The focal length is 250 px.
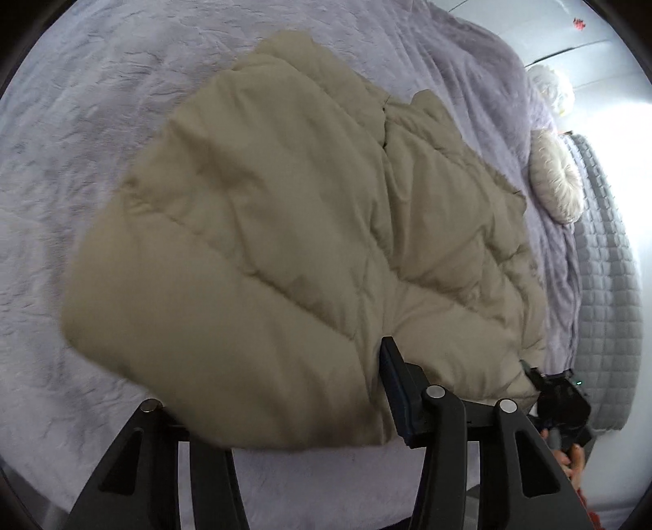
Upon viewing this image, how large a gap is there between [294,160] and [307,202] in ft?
0.06

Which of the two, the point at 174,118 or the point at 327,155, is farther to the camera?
the point at 327,155

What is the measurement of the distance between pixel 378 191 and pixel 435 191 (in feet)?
0.19

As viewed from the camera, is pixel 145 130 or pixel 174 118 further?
pixel 145 130

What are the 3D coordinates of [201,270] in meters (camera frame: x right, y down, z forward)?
(-0.039, -0.002, 0.070)

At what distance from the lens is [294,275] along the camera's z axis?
0.09 metres

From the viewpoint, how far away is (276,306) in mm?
83

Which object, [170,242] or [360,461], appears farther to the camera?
[360,461]

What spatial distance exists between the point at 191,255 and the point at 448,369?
0.474 ft

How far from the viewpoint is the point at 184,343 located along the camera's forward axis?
61mm

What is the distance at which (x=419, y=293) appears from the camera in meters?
0.15

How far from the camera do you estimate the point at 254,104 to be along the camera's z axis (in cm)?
8.5

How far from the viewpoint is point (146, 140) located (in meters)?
0.12

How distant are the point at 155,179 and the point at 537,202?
1.05m

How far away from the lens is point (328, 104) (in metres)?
0.11

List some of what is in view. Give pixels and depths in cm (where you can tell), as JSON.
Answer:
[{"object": "round cream cushion", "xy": [556, 179]}, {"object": "lilac bed cover", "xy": [82, 122]}, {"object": "grey quilted headboard", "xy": [607, 285]}, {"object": "large beige puffer jacket", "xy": [285, 228], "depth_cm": 8.6}]

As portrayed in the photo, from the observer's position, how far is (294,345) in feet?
0.27

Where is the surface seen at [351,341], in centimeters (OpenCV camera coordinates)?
(1.0, 2.6, 9.9)
